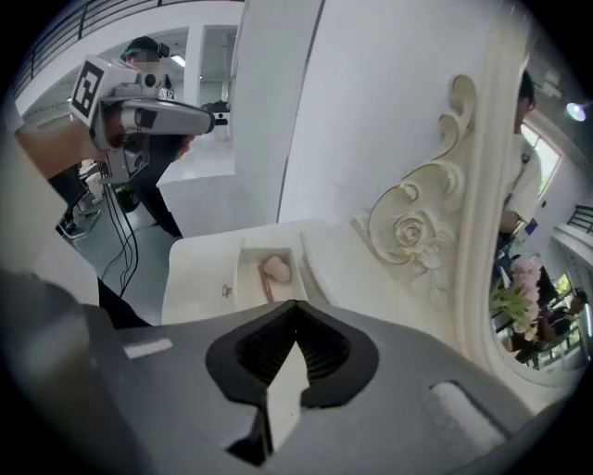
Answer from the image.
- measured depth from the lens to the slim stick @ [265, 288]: 10 inches.
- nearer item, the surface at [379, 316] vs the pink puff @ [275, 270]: The surface at [379, 316].
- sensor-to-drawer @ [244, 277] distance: 11 inches.
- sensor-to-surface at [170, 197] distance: 20 inches.
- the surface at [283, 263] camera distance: 11 inches.
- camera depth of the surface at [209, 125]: 5 inches.
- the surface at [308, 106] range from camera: 16 inches.
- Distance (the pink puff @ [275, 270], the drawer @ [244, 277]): 3 inches.
